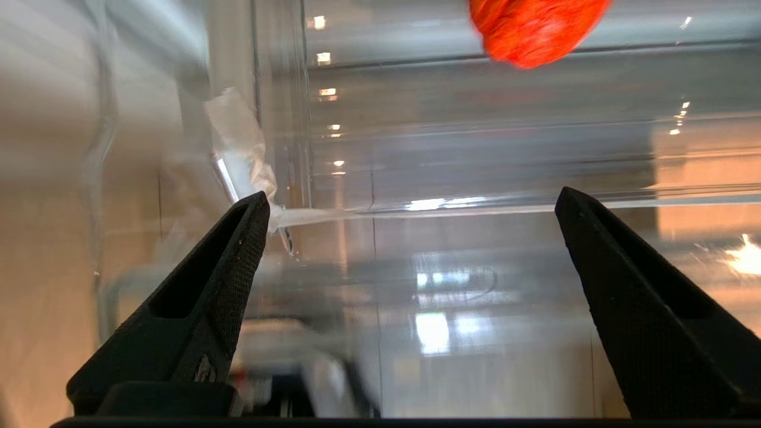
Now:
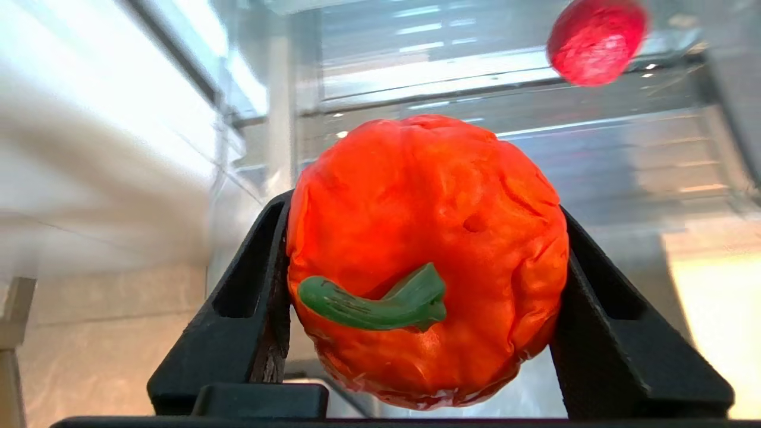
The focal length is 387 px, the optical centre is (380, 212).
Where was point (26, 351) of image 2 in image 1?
out of view
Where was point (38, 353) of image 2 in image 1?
out of view
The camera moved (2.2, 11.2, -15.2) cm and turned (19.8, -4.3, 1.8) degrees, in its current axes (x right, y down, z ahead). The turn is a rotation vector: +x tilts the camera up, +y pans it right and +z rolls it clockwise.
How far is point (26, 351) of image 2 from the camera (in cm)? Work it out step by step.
In image 1: out of view, so can't triangulate
Depth by eye ≈ 122.5 cm
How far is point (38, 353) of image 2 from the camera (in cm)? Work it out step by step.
In image 1: out of view, so can't triangulate
Depth by eye ≈ 122.2 cm
